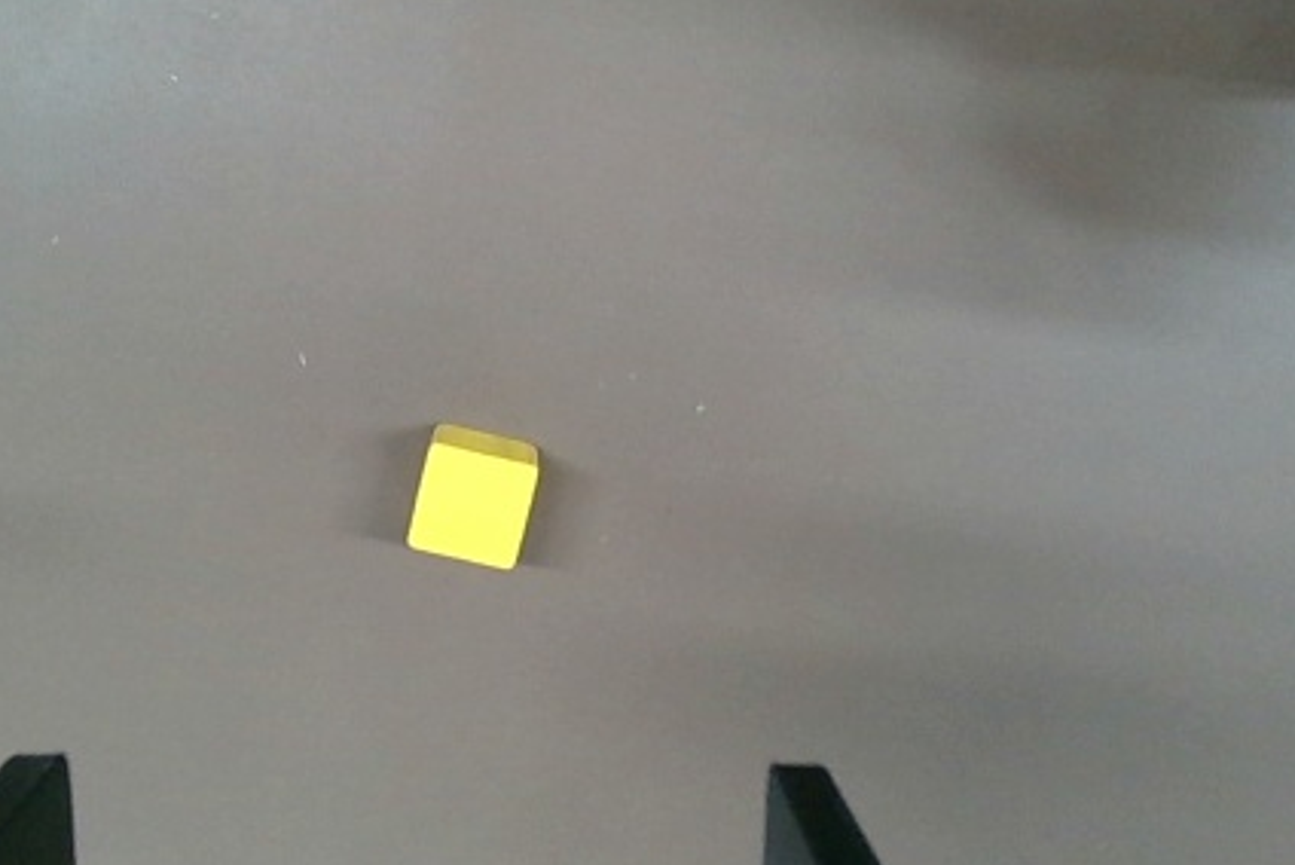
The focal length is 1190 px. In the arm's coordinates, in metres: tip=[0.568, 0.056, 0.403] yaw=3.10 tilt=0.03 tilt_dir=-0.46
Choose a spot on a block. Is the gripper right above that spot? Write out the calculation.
Block: pixel (474, 499)
Where the gripper would land: (498, 397)
Offset right in the image: about -0.009 m
Offset up in the image: about -0.040 m
Image right, in the arm's axes = (cos(yaw), sin(yaw)) = (cos(3.10), sin(3.10)) = (-0.999, 0.042)
Image up, in the arm's axes = (-sin(yaw), cos(yaw)) = (-0.042, -0.999)
Move = offset right * image right + offset up * image up = -0.009 * (-0.999, 0.042) + (-0.040) * (-0.042, -0.999) = (0.011, 0.040) m
Target = tip + move = (0.568, 0.056) + (0.011, 0.040) = (0.579, 0.096) m
Distance to move = sqrt(0.011^2 + 0.040^2) = 0.041 m
Lined up (within 0.02 m)? 0.041 >= 0.02, so no
